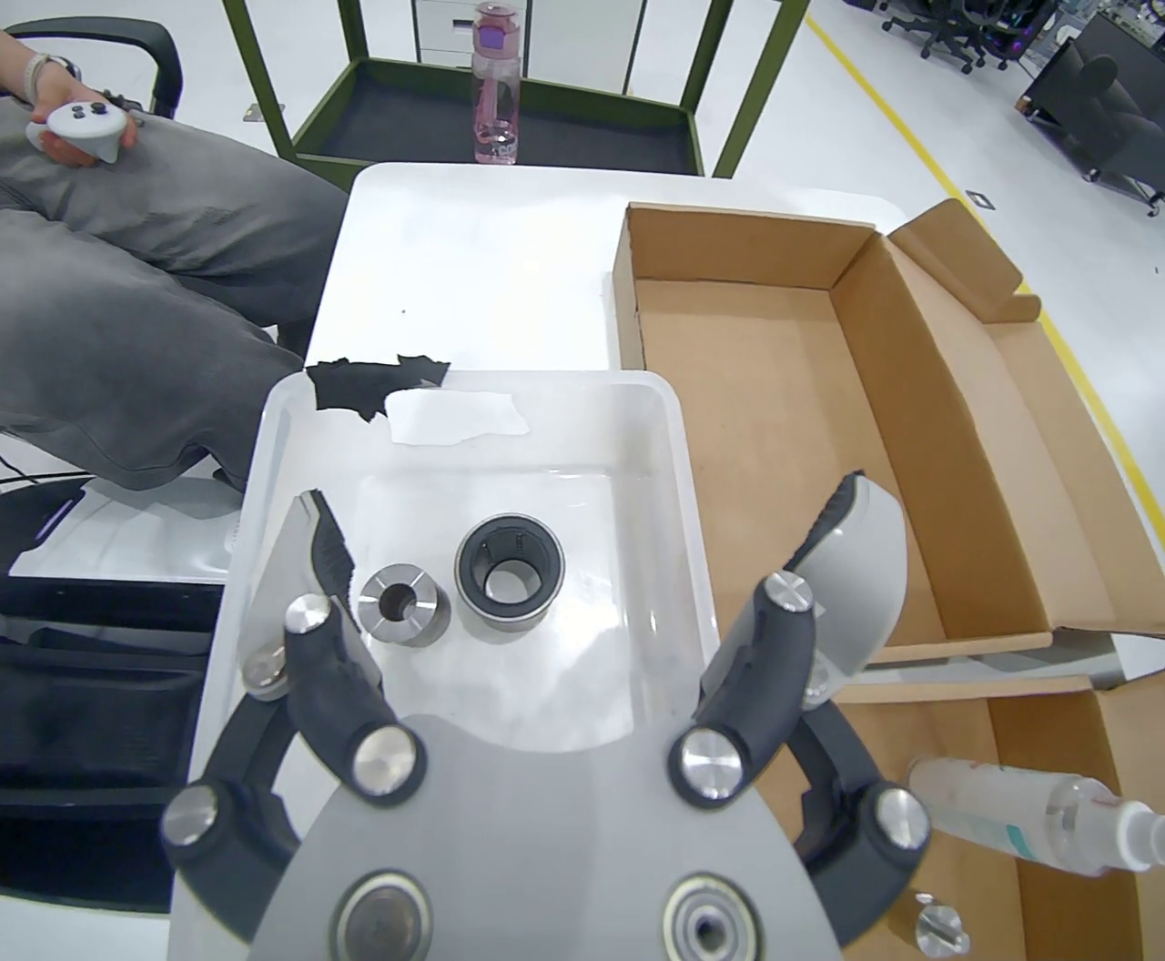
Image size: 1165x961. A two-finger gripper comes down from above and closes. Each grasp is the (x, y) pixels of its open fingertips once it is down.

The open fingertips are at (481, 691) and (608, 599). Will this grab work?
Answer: No

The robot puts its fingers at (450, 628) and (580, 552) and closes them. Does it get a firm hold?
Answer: Yes

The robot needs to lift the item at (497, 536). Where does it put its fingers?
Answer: [[441, 591], [579, 562]]

